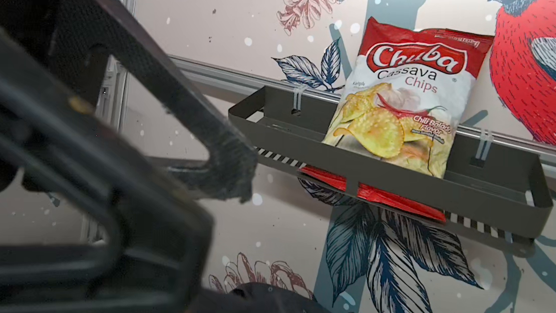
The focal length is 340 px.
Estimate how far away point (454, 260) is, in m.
0.540
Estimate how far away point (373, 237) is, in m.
0.591
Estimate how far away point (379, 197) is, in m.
0.418
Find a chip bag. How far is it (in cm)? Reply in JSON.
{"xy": [412, 79], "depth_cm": 45.7}
